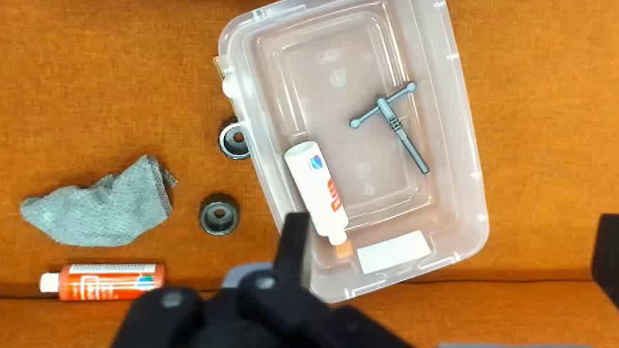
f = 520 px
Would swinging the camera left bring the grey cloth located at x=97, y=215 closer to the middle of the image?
yes
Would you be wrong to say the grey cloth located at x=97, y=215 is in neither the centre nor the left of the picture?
yes
